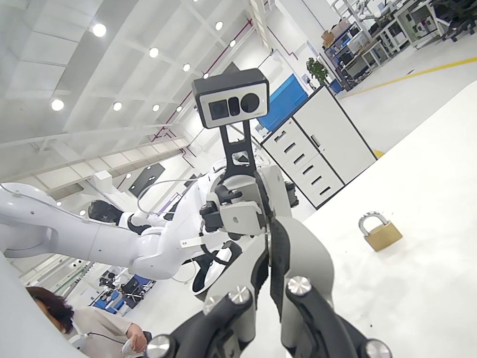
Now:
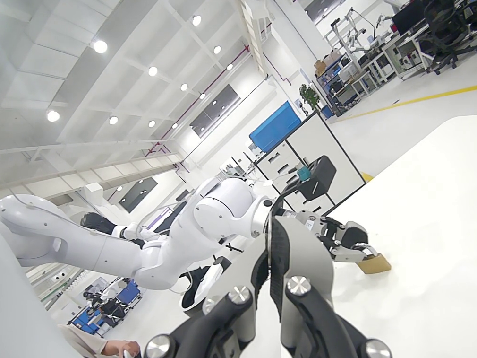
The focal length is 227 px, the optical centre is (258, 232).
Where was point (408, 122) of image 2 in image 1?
[424, 93]
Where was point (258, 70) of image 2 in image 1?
[262, 45]
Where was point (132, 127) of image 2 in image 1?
[136, 112]
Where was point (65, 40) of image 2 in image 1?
[62, 25]
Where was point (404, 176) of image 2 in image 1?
[421, 148]
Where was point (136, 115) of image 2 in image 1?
[139, 100]
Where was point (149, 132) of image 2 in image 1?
[154, 117]
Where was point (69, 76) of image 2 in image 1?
[69, 63]
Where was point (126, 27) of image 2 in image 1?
[123, 7]
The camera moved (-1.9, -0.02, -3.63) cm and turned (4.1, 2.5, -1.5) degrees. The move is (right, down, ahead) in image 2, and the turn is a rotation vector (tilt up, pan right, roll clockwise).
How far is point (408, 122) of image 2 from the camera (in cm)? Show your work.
In image 1: (424, 93)
Lens distortion: too large to triangulate
Estimated depth ≈ 258.8 cm
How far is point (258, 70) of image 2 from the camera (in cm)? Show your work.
In image 1: (262, 45)
Lens distortion: too large to triangulate
Estimated depth ≈ 548.2 cm
